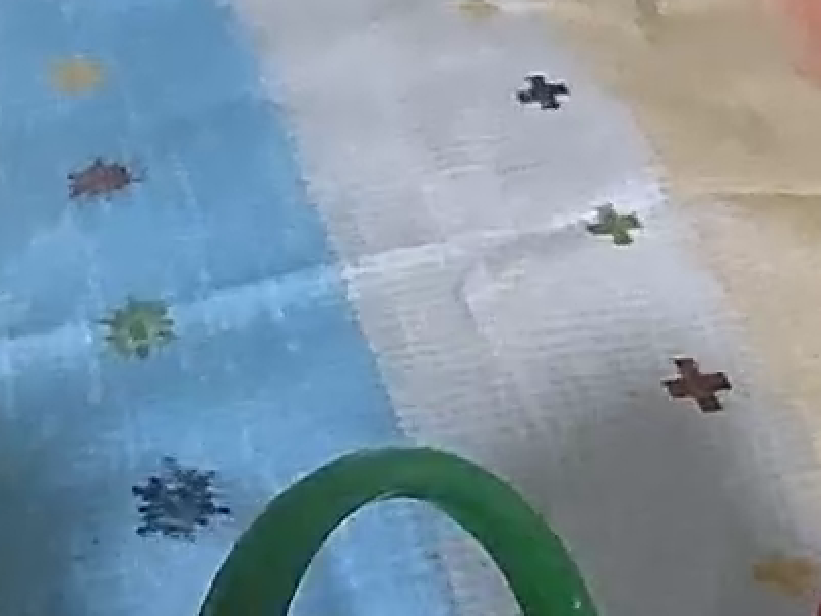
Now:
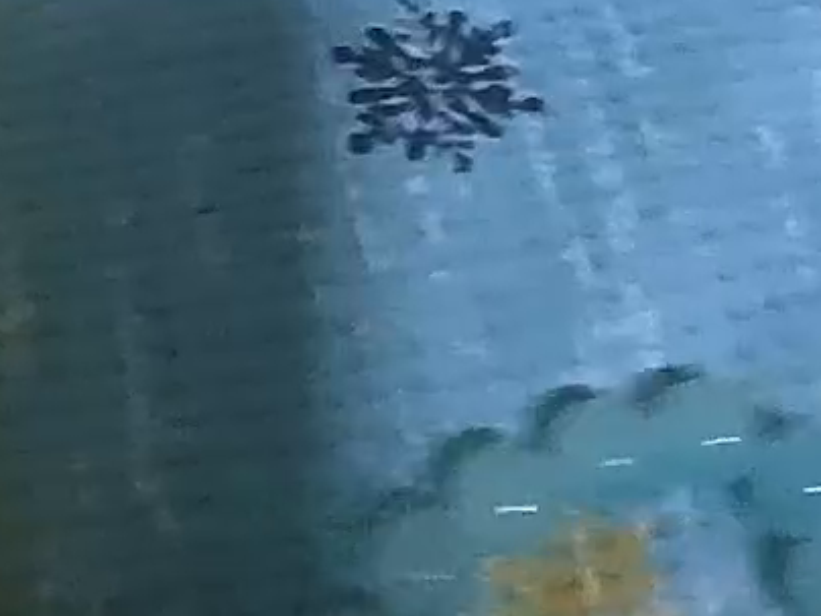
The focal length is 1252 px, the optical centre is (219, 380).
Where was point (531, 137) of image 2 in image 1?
[221, 524]
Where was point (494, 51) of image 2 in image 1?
[207, 485]
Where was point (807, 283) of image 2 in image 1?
[351, 587]
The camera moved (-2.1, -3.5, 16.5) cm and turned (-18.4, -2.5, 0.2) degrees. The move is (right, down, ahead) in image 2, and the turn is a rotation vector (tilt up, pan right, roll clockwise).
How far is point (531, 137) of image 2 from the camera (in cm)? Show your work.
Match in image 1: (221, 524)
Lens distortion: too large to triangulate
Depth by eye ≈ 13.5 cm
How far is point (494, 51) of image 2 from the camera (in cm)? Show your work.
Match in image 1: (207, 485)
Lens distortion: too large to triangulate
Depth by eye ≈ 13.8 cm
